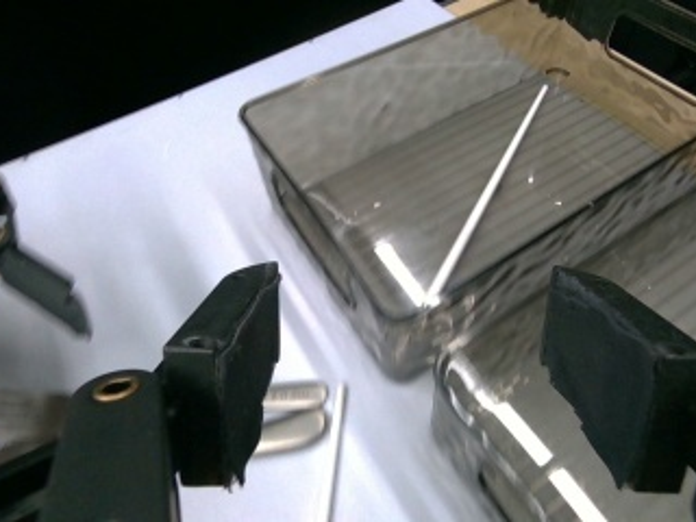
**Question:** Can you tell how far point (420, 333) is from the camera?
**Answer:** About 192 mm

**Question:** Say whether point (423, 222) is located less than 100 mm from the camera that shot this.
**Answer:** No

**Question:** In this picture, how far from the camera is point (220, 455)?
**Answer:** About 71 mm

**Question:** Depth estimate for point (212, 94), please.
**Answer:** About 392 mm

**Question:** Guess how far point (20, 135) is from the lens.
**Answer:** About 415 mm

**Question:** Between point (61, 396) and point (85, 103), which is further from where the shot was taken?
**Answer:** Point (85, 103)

